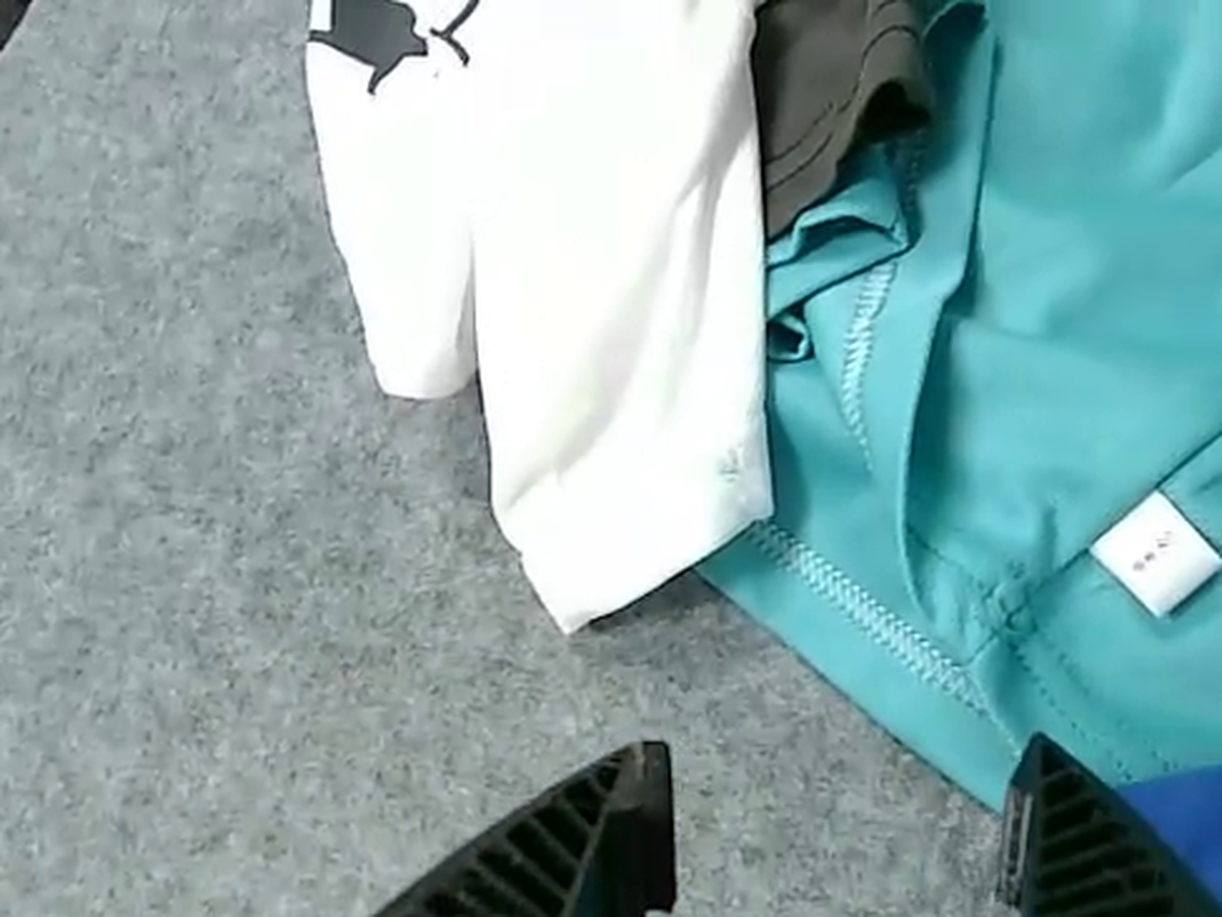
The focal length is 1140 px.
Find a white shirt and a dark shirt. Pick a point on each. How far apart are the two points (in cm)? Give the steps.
White shirt: pixel (564, 249), depth ≈ 25.0 cm
Dark shirt: pixel (830, 73), depth ≈ 23.6 cm
Gap across the image ≈ 6.5 cm
Depth gap = 25.0 - 23.6 = 1.4 cm
Straight-line distance = √(gap across the image² + depth gap²) = √(6.5² + 1.4²) = 6.6 cm
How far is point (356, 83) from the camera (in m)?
0.283
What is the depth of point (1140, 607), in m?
0.196
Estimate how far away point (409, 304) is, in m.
0.270
